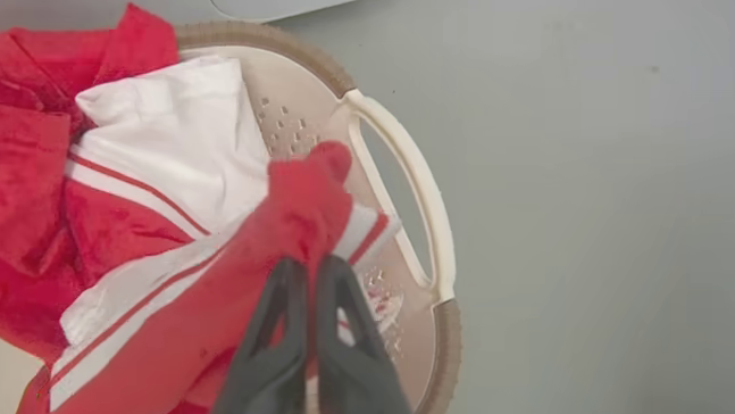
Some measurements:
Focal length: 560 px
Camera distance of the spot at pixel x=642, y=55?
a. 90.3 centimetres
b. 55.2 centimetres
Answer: b
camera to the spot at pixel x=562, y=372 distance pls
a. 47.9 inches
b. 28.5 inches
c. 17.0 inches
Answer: c
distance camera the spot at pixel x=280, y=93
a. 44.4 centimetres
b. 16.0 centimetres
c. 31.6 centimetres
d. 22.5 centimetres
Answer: c
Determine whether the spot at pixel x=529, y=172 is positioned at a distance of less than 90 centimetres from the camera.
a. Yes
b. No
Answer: a
